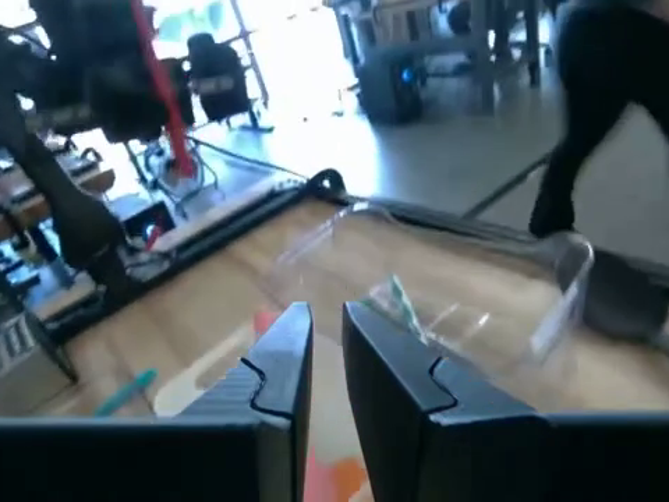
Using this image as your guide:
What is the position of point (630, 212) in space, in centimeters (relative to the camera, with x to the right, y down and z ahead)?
(122.9, -16.1, 200.0)

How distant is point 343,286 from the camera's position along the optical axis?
58.3 centimetres

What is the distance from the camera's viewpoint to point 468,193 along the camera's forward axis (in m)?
2.510

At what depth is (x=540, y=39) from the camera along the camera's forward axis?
11.592ft

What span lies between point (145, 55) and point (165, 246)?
0.480 metres

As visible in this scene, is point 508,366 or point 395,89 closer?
point 508,366

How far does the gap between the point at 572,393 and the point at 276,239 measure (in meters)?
0.479

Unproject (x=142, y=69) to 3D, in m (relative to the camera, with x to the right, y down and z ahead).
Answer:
(-0.152, -0.144, 0.344)

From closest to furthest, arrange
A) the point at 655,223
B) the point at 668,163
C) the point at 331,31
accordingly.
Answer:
1. the point at 655,223
2. the point at 668,163
3. the point at 331,31

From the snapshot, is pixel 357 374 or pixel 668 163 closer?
pixel 357 374

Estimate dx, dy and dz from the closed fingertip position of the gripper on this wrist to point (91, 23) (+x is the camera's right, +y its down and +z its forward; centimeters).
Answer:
(-20.0, -20.6, 24.2)

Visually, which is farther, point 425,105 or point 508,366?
point 425,105

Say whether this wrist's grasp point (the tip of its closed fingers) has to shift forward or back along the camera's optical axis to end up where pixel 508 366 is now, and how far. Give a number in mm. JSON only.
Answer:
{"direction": "forward", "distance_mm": 306}

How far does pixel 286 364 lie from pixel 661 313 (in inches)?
17.40

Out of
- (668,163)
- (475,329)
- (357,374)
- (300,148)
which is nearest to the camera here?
(357,374)

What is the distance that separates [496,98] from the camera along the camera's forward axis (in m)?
3.502

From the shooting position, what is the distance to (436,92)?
367.8cm

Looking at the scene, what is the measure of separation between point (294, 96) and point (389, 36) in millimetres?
1539

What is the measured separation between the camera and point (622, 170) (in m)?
2.283

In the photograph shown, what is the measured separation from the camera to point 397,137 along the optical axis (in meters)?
3.539

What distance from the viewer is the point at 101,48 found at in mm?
356

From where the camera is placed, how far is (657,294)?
1.385 feet

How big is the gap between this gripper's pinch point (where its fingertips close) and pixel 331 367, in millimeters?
371

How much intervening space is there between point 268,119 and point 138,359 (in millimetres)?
4670

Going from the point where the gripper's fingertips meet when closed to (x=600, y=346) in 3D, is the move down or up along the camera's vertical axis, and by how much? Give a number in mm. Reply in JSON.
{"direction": "down", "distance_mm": 64}

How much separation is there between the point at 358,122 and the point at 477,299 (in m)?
3.833

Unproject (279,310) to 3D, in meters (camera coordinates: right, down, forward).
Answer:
(-0.071, 0.075, 0.573)
